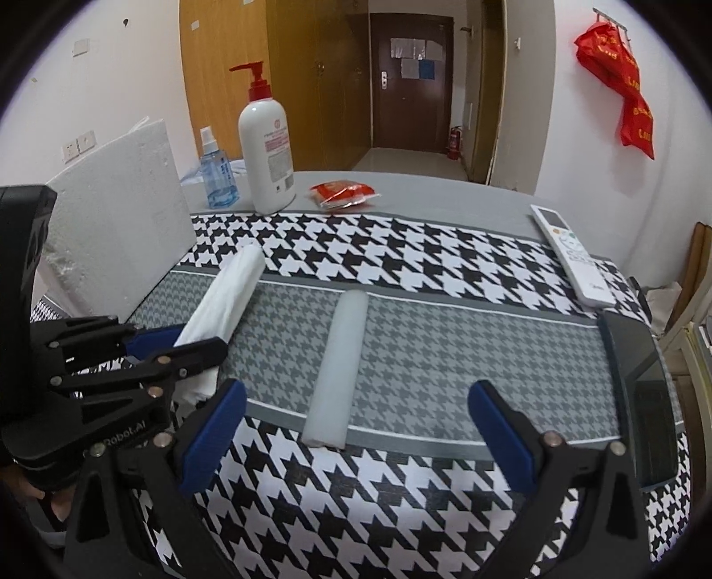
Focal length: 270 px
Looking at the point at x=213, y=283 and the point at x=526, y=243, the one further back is the point at x=526, y=243.
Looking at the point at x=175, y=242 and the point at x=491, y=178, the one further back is the point at x=491, y=178.
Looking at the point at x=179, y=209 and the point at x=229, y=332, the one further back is the point at x=179, y=209.
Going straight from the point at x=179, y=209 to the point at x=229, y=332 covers 18.6 cm.
